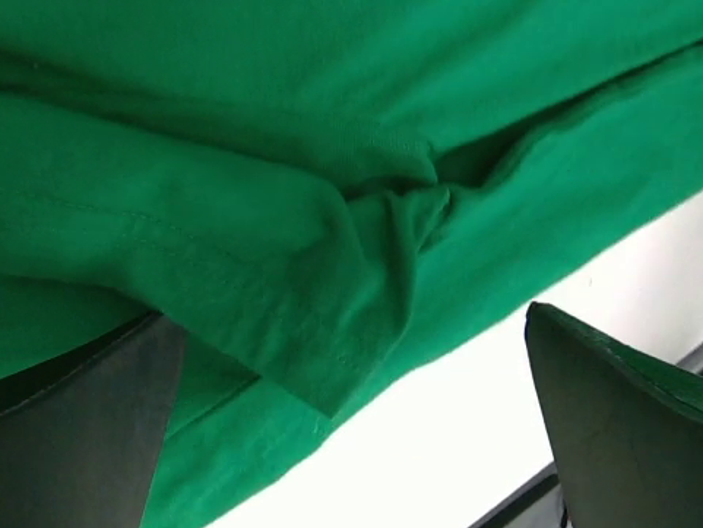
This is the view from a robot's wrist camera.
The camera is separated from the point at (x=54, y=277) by 123 mm.
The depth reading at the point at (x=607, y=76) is 200 mm.
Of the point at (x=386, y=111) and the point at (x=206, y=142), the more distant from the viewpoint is the point at (x=386, y=111).
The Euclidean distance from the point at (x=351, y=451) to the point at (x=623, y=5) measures 201 mm.
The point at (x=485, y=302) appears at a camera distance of 211 mm.
